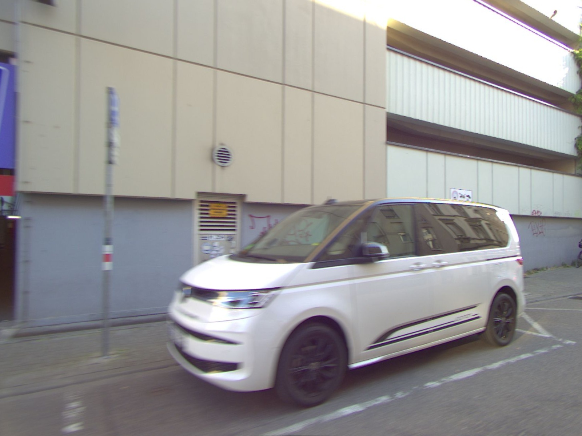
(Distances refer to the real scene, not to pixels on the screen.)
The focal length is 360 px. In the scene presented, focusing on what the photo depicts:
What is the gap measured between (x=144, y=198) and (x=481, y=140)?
11.4 m

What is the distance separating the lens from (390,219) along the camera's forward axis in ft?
14.2

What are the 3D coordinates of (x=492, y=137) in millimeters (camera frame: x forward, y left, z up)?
(11838, -6705, 2568)

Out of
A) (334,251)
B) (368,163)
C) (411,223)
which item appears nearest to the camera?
(334,251)

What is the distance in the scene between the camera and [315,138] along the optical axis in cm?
795

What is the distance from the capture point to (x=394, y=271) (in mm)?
3716

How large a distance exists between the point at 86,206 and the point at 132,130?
141cm

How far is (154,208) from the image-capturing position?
6.38 meters

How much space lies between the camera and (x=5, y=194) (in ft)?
17.7

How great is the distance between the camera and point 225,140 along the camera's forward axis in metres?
6.89

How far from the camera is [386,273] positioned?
3.63m

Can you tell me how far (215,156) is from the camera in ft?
22.3

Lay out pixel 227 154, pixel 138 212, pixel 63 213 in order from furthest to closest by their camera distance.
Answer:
pixel 227 154 > pixel 138 212 > pixel 63 213

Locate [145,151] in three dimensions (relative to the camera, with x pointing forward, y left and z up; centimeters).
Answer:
(620, 250, 109)

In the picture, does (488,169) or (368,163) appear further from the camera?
(488,169)

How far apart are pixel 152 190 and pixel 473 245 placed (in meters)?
5.09

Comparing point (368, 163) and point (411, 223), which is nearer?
point (411, 223)

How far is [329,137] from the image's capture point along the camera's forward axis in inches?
318

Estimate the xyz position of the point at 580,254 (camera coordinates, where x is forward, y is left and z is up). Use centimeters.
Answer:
(1404, -1149, -139)

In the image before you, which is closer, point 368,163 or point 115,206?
point 115,206

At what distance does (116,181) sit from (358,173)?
517cm

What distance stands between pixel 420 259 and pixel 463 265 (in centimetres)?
79

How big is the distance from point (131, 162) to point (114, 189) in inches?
19.9
